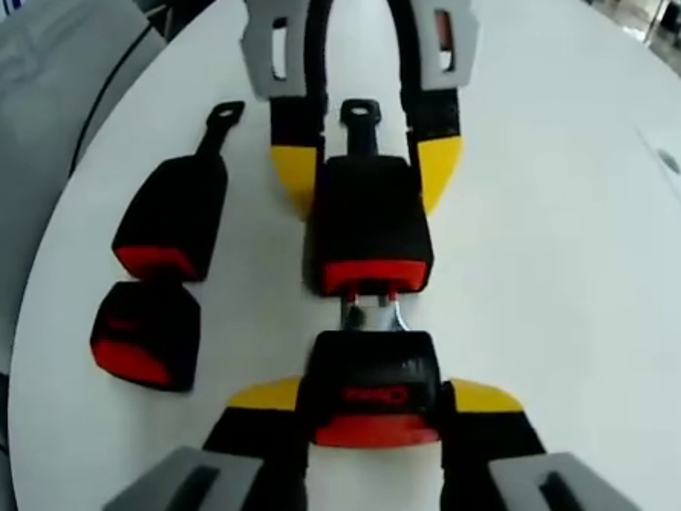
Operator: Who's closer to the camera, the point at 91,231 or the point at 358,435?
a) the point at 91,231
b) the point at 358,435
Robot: b)
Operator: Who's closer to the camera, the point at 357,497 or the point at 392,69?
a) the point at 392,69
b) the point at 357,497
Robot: b)
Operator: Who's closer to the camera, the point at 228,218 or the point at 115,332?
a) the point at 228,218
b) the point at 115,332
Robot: b)
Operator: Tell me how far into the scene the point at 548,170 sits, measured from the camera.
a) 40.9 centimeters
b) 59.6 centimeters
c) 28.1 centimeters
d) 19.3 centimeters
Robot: d)
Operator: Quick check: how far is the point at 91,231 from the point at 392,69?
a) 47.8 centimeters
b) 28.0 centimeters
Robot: b)
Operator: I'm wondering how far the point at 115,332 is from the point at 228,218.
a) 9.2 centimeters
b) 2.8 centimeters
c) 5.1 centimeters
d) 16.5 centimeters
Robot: a)
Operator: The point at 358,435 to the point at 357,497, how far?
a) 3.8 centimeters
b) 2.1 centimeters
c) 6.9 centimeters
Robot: a)
